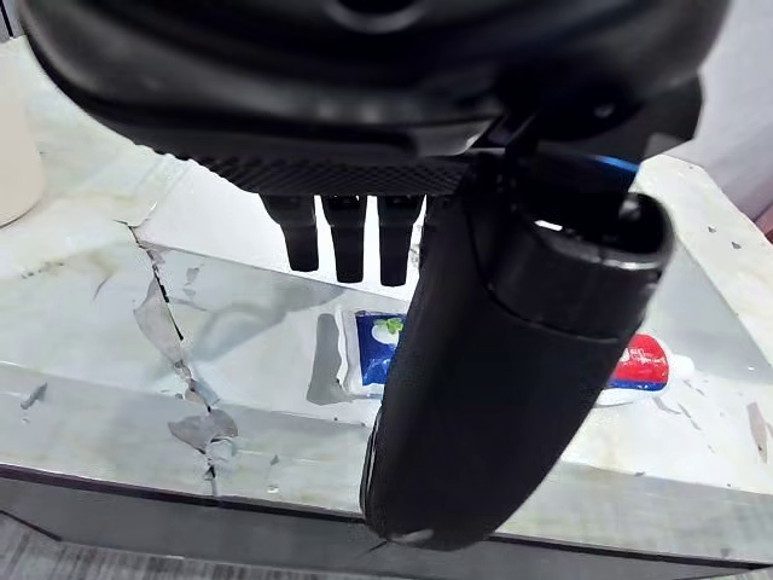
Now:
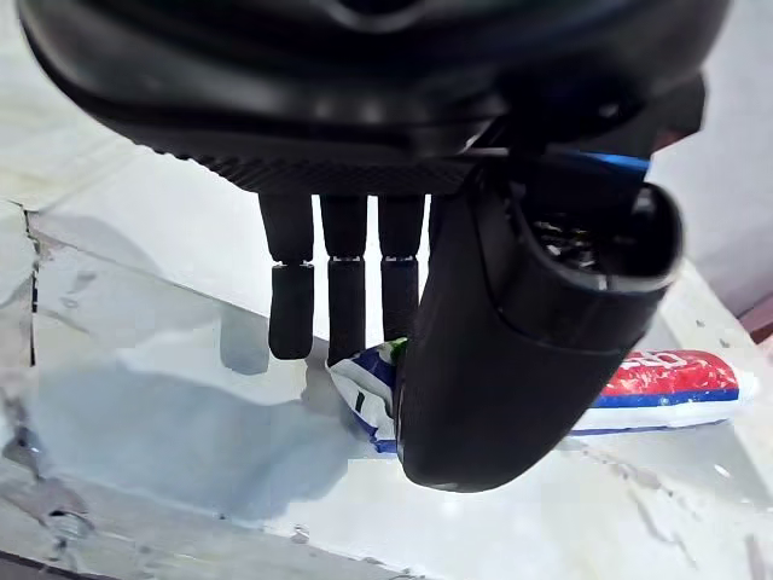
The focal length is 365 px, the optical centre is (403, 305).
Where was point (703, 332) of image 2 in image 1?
[715, 239]
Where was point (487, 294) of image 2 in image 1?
on the gripper
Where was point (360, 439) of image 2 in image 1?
hidden
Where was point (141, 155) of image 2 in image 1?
[190, 167]
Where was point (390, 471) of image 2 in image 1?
hidden
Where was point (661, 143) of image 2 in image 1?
on the gripper
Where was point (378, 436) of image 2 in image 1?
hidden
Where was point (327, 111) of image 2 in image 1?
on the gripper
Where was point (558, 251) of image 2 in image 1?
on the gripper
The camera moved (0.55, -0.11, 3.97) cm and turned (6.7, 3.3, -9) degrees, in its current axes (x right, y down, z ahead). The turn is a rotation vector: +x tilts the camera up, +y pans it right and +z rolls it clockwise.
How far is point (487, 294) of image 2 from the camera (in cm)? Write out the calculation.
Match in image 1: it moves with the camera, so can't triangulate
Depth ≈ 5.1 cm
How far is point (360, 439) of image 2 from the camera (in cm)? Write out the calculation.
Match in image 1: hidden, so can't triangulate
Depth ≈ 15.1 cm
